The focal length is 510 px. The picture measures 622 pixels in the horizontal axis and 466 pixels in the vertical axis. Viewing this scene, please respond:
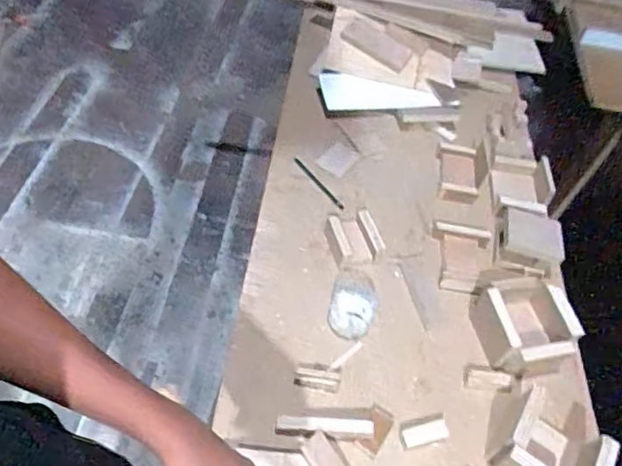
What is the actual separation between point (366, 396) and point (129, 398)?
1.226 feet

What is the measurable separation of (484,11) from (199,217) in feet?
3.525

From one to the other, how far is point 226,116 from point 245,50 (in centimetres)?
26.9

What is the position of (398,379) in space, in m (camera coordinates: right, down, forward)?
(0.123, 0.205, 0.713)

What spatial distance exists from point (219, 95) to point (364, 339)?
1.553 metres

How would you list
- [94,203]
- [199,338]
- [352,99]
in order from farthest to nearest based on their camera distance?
[94,203] → [199,338] → [352,99]

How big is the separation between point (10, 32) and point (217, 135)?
109.4cm

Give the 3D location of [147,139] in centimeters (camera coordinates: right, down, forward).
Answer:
(-68.1, -39.1, 211.7)

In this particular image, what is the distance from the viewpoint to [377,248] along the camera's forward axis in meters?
0.821

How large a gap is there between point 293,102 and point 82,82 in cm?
154.7

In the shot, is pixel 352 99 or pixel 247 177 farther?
pixel 247 177

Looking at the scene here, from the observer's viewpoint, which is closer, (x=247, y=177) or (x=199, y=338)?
(x=199, y=338)

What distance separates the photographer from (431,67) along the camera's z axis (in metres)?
1.058

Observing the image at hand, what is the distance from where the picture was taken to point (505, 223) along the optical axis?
86.2 centimetres

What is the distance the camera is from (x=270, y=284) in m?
0.793

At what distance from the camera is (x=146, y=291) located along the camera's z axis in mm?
1596

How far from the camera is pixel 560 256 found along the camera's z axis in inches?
31.70

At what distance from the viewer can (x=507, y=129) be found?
0.984 metres

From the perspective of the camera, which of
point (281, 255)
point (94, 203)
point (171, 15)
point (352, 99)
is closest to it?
point (281, 255)

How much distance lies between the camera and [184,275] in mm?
1646

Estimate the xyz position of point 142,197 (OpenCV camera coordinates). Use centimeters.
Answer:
(-58.7, -12.4, 177.6)

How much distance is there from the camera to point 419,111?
1008 millimetres

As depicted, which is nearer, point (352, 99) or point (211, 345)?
point (352, 99)
